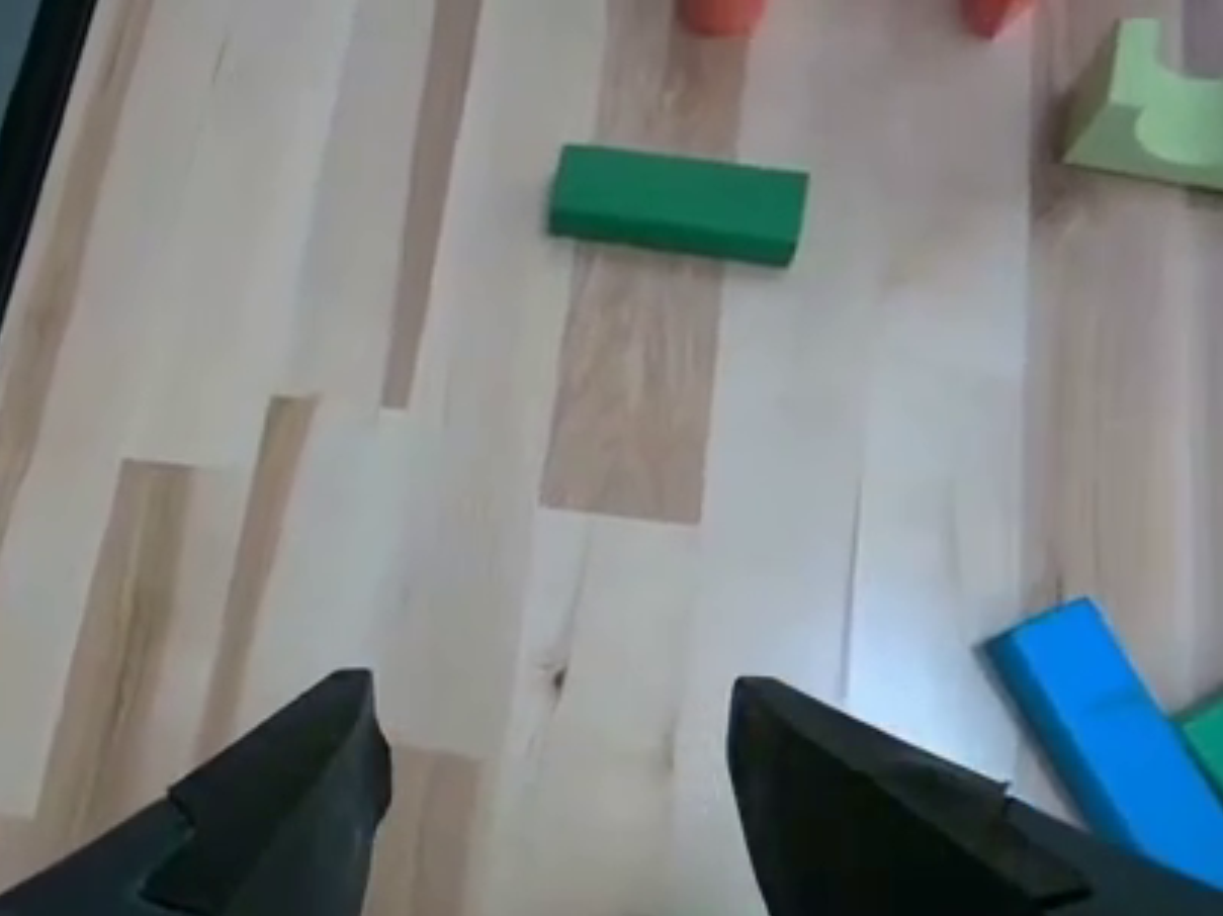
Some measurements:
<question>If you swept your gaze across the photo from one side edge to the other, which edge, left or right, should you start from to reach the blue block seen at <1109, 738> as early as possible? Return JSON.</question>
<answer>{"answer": "right"}</answer>
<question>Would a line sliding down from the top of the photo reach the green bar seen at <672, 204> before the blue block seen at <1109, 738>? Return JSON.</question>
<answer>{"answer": "yes"}</answer>
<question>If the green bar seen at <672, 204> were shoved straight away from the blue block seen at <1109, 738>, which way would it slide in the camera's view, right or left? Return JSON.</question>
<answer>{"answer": "left"}</answer>
